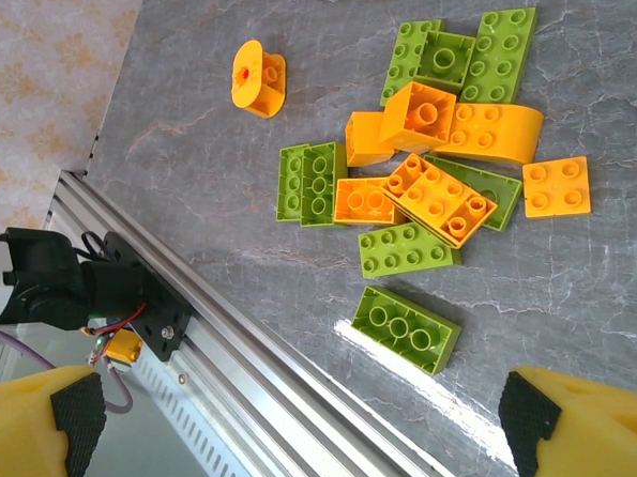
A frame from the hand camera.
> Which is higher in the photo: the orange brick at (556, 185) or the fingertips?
the orange brick at (556, 185)
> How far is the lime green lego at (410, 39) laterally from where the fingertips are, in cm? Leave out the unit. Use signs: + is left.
-8.0
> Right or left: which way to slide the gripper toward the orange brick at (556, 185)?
right
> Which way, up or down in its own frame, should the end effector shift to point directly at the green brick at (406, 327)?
down
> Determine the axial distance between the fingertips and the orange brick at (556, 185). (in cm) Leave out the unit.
15.2
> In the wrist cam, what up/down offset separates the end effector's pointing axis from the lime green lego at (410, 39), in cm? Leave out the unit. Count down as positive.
-6.4
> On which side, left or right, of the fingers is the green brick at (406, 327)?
right
